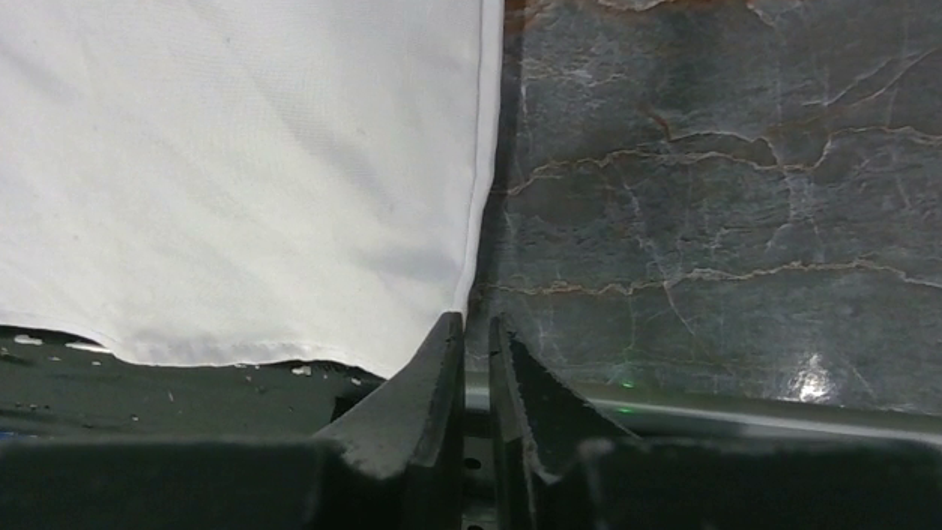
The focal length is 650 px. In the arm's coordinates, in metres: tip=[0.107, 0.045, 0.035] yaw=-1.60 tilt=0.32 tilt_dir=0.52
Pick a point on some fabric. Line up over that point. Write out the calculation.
Fabric: at (175, 74)
Where the gripper would land: (496, 250)
Gap right in the image ≈ -0.077 m
Gap up in the image ≈ 0.045 m
Image right, in the arm's axes = (cos(yaw), sin(yaw)) = (cos(-1.60), sin(-1.60)) = (-0.029, -1.000)
Image up, in the arm's axes = (-sin(yaw), cos(yaw)) = (1.000, -0.029)
Move = gap right * image right + gap up * image up = -0.077 * (-0.029, -1.000) + 0.045 * (1.000, -0.029) = (0.047, 0.076) m
New position = tip + move = (0.107, 0.045) + (0.047, 0.076) = (0.154, 0.121) m
Length of the move = sqrt(0.047^2 + 0.076^2) = 0.089 m
Lined up to begin with (within 0.02 m)? 0.089 >= 0.02, so no
